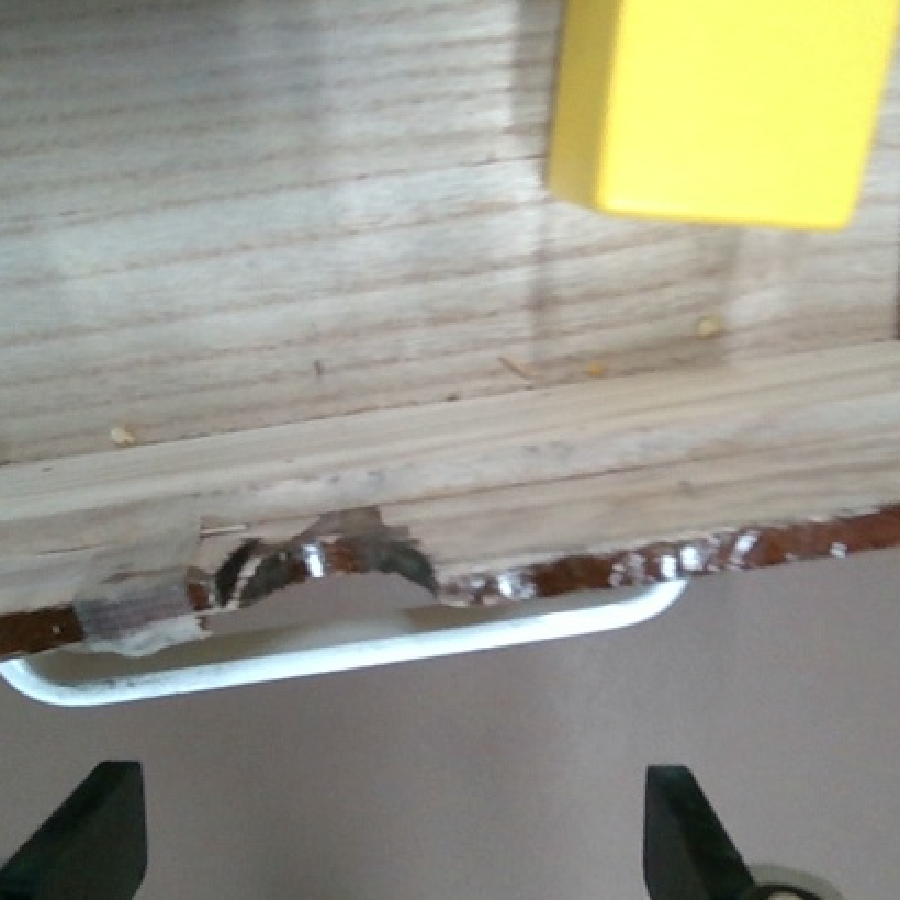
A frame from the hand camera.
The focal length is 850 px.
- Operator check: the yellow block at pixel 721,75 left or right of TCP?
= right
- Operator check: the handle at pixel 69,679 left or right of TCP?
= left
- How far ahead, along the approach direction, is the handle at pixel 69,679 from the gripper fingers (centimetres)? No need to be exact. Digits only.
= 6
